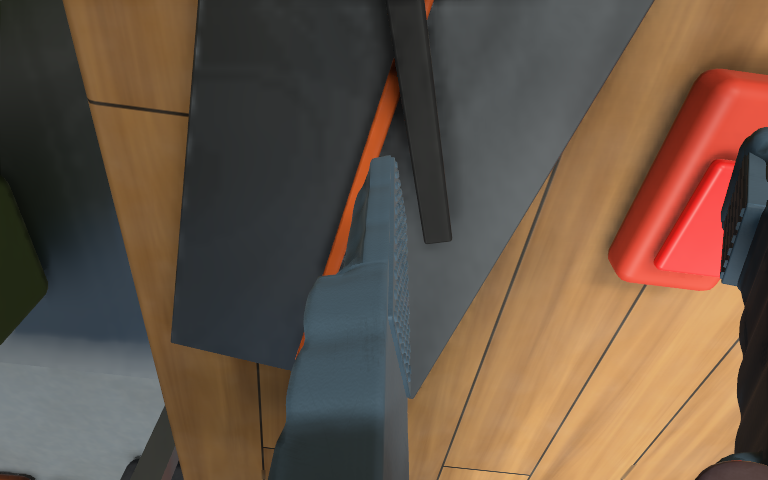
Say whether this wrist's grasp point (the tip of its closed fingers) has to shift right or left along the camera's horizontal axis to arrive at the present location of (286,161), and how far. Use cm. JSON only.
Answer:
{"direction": "left", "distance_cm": 6.9}

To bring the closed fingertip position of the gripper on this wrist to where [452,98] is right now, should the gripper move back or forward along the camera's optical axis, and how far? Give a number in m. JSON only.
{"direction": "forward", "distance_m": 0.069}

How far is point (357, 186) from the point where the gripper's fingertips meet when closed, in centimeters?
10.2

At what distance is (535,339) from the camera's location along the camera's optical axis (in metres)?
0.406

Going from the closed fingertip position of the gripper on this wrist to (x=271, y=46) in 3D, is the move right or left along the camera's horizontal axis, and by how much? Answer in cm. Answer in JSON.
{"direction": "left", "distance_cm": 6.9}

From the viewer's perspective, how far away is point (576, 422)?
0.474 meters

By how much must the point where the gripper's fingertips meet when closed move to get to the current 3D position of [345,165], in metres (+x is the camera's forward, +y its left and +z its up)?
(0.097, 0.032, 0.026)

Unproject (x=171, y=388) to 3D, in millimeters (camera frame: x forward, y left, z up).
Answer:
(467, 207, -145)

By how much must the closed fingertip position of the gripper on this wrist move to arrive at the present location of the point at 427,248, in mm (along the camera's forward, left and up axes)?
(133, -23, -26)

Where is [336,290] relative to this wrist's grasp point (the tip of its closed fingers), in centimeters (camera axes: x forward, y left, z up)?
(-7.4, 2.1, -3.4)

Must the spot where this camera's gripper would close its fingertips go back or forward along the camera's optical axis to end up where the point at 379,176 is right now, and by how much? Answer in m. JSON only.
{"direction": "back", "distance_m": 0.024}

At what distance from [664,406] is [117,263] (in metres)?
0.968

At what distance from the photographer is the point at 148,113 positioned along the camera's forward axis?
11.77 inches

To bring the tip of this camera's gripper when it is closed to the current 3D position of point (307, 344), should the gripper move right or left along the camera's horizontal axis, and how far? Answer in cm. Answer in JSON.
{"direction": "left", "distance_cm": 2.6}

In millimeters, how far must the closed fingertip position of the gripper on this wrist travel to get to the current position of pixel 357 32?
104

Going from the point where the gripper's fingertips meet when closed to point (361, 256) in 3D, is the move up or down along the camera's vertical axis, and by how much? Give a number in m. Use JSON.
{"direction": "down", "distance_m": 0.025}

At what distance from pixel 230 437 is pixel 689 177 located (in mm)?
485

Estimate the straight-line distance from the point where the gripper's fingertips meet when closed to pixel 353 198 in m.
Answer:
0.108

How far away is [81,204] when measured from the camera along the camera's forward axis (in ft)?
2.927

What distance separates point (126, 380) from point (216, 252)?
1.737 m
